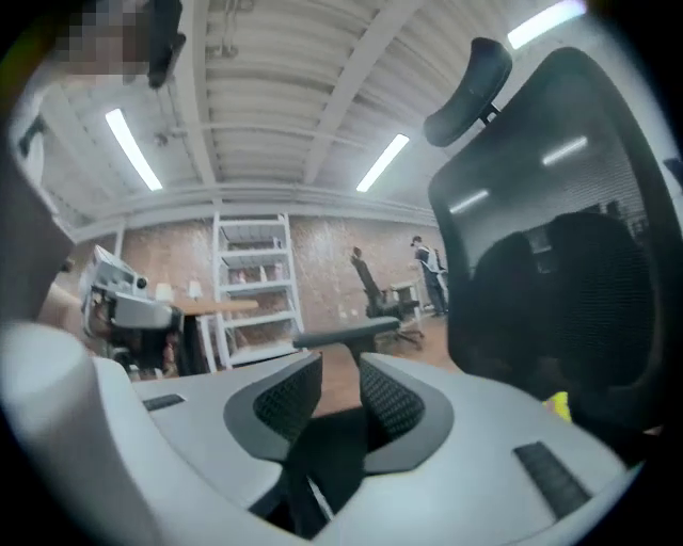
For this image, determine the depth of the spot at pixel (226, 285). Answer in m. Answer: Looks like 1.832 metres.
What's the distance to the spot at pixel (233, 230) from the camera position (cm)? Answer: The depth is 173.2 centimetres.
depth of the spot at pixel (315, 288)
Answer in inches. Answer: 97.6 inches.
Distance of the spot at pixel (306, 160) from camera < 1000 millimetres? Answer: no
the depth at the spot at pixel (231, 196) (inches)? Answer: Roughly 75.6 inches from the viewpoint.
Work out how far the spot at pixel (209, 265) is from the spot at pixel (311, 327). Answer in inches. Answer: Close to 66.3 inches.
